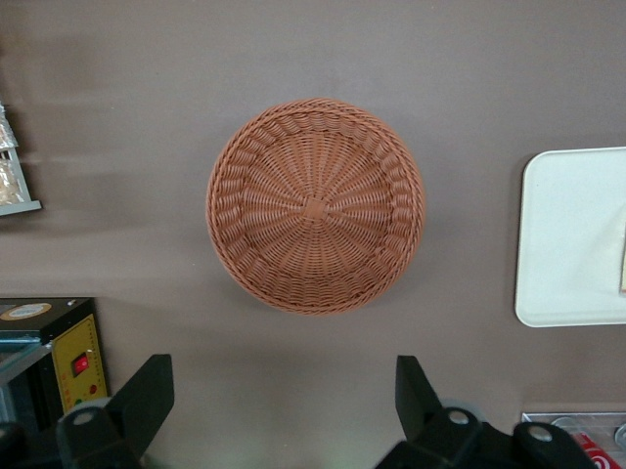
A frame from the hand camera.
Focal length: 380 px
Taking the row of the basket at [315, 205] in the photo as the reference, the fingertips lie below it.
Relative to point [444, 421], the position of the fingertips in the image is higher.
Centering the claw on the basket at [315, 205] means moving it 0.01m to the right and 0.04m up.
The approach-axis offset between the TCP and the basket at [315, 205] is 0.39m.
